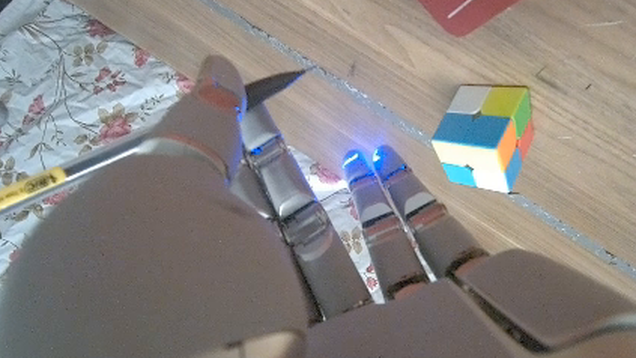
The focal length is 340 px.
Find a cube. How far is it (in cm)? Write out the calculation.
Pixel: (484, 137)
Edge pixels: (437, 125), (529, 142)
Size in pixels = sqrt((529 - 437)**2 + (142 - 125)**2) = 94 px
True size ~ 6.6 cm
Depth = focal length * true size / size in pixels = 340 * 6.6 / 94 = 23.9 cm
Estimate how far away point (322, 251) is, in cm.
12.2
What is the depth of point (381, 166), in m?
0.169
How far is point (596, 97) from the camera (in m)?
0.202
